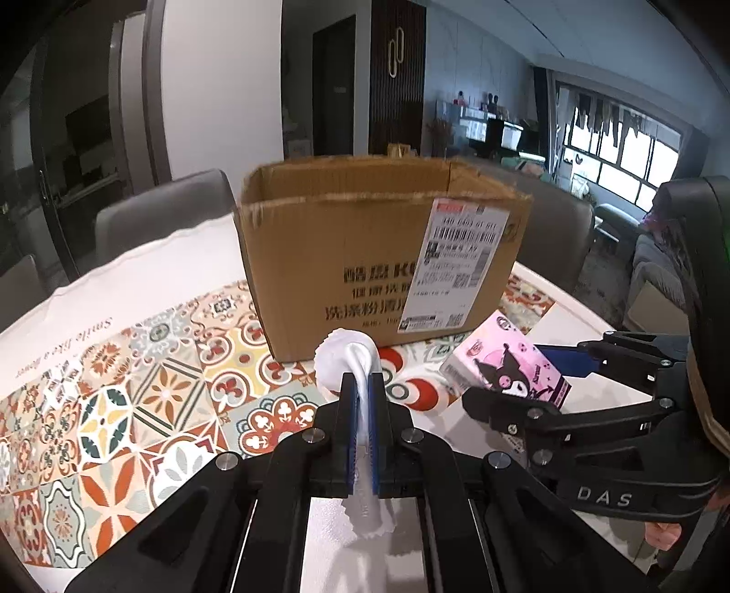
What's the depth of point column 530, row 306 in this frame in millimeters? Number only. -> 323
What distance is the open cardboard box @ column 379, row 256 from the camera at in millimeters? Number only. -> 193
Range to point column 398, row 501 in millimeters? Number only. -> 159
